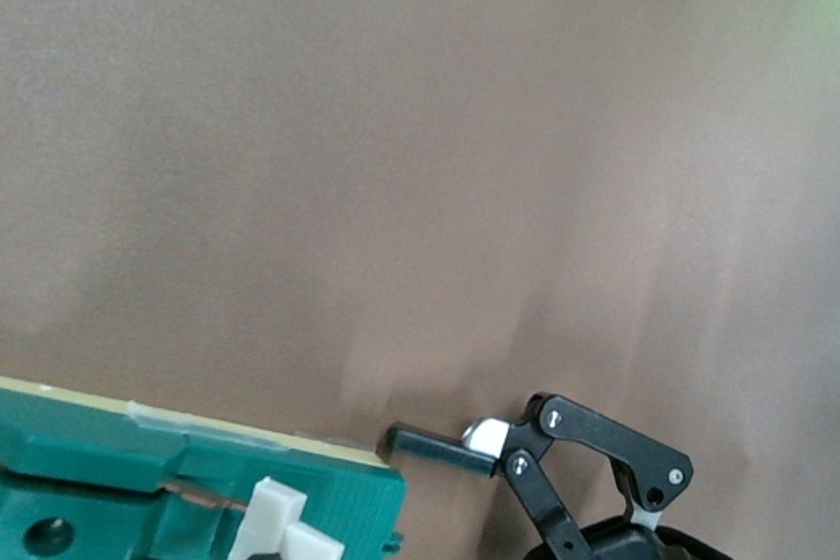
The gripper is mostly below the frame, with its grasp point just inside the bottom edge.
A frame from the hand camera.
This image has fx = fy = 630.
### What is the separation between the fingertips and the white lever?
Roughly 4.5cm

